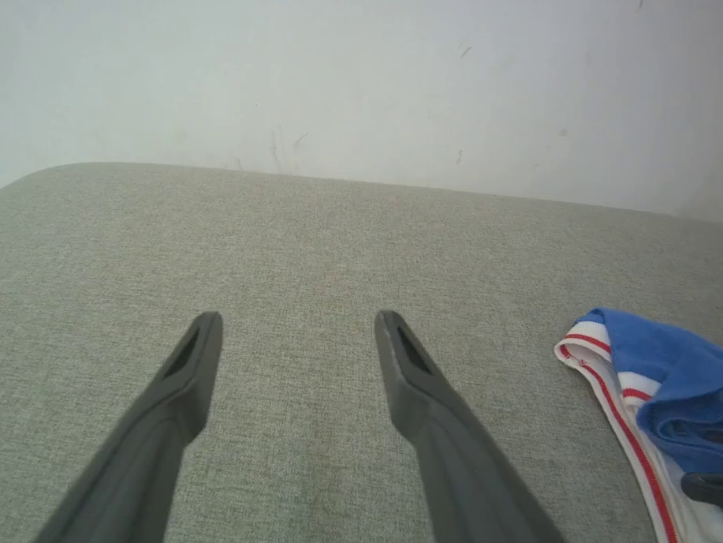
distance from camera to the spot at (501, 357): 23.3 centimeters
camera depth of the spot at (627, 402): 20.5 centimeters
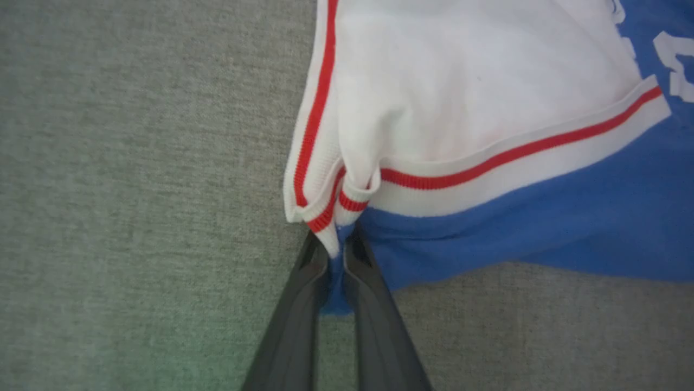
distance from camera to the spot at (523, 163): 9.8 centimeters
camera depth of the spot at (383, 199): 8.8 centimeters
